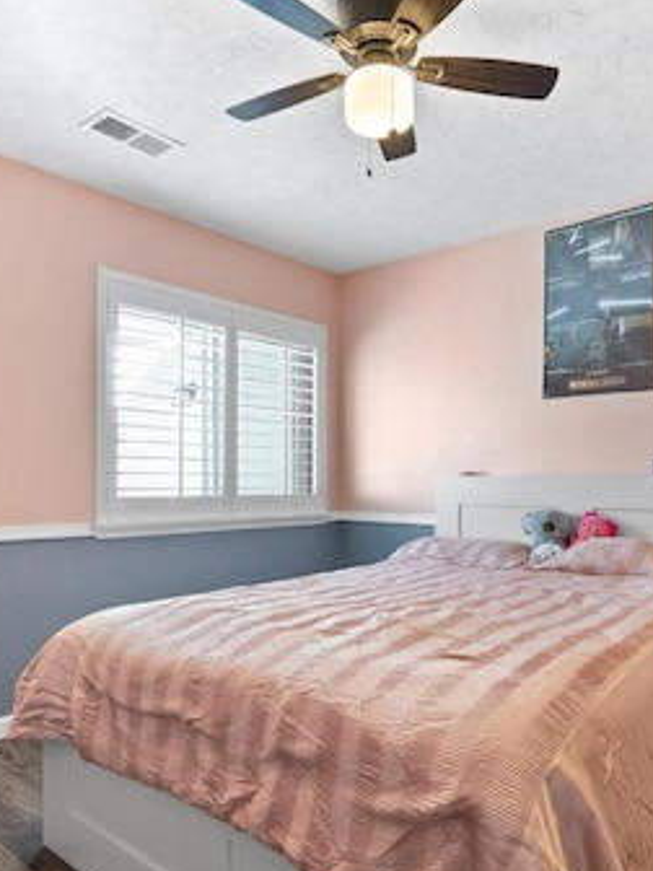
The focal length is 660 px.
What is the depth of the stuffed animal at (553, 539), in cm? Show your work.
Edge pixels: (521, 523), (578, 523)
Real size: about 29.0 cm
Apparent size = 578 - 521 = 57 px
Depth = focal length * real size / apparent size = 660 * 29.0 / 57 = 335.8 cm
